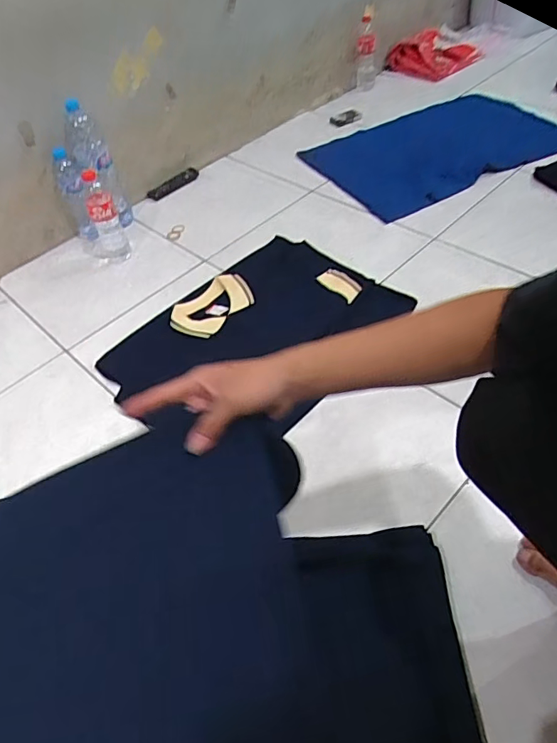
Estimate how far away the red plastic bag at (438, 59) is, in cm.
138.5
